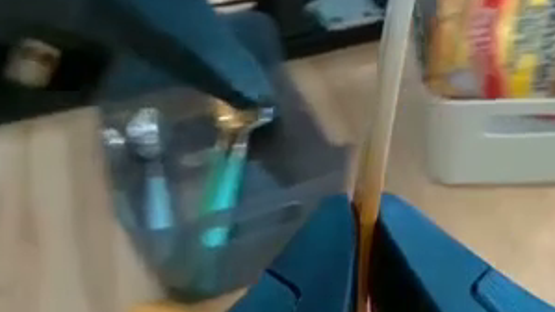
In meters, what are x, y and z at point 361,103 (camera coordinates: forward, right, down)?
(0.503, 0.071, -0.045)

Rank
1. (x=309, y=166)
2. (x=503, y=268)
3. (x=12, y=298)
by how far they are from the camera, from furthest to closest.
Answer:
1. (x=309, y=166)
2. (x=12, y=298)
3. (x=503, y=268)

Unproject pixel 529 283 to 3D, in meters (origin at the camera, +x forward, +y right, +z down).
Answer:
(0.360, 0.153, 0.077)

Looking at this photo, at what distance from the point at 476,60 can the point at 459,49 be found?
0.01 meters

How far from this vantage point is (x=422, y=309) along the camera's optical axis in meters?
0.07

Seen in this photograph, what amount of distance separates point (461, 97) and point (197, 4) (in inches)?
13.28

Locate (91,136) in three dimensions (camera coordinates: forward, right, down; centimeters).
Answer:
(51.1, -15.3, -1.7)

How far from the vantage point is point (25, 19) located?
160 millimetres

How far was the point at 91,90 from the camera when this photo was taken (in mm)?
219

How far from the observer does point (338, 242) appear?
0.281 feet

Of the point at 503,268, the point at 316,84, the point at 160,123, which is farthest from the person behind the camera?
the point at 316,84

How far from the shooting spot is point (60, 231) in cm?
43.7

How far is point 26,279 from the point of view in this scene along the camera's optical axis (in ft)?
1.34

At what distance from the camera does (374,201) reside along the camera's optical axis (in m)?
0.10

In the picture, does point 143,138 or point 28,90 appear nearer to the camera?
point 28,90

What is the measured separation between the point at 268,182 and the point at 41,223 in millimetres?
164

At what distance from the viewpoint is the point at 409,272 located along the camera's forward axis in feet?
0.26

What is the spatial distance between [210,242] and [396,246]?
0.26m

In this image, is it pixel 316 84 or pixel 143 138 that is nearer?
pixel 143 138

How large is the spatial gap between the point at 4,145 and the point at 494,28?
0.41 metres

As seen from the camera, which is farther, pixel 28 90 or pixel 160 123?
pixel 160 123

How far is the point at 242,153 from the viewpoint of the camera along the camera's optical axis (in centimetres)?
45.4

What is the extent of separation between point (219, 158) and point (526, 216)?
21.8cm
